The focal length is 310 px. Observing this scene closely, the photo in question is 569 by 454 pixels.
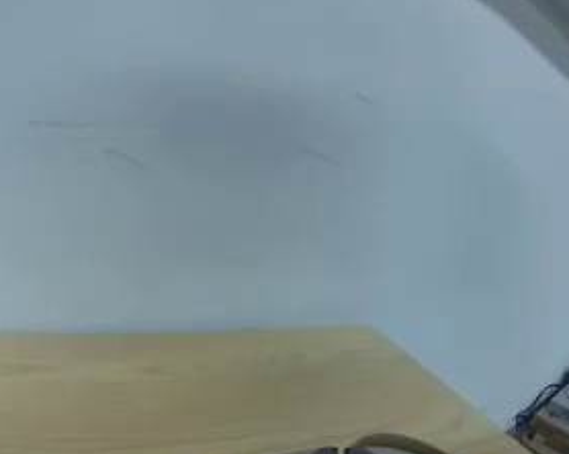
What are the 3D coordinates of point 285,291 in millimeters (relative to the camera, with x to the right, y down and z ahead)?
(0, 85, 402)

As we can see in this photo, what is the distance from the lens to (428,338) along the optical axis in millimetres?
493

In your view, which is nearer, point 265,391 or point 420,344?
point 265,391

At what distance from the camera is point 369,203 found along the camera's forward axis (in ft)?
1.378

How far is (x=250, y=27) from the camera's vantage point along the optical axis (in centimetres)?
33.6

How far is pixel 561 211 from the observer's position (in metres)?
0.579

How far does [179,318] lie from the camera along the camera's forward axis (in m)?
0.364

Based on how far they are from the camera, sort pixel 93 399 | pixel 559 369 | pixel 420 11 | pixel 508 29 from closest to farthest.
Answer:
pixel 93 399
pixel 420 11
pixel 508 29
pixel 559 369

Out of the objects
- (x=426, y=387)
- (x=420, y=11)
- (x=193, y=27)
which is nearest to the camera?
(x=426, y=387)

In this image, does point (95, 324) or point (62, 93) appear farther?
point (95, 324)

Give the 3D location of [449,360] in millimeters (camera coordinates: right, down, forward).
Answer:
(326, 260, 519)

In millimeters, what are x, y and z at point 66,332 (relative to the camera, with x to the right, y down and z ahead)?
(-264, 114, 323)

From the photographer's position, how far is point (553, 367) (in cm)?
69.7

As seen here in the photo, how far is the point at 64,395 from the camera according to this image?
221 mm

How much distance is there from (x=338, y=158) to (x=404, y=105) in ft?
0.423

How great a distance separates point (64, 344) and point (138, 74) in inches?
11.79

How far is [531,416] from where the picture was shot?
657mm

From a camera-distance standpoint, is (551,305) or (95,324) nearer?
(95,324)

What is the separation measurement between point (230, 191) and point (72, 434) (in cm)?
28.2

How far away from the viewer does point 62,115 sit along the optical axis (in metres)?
0.292

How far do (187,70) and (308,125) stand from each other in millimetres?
149

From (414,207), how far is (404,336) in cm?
21.9

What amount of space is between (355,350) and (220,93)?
0.341 m
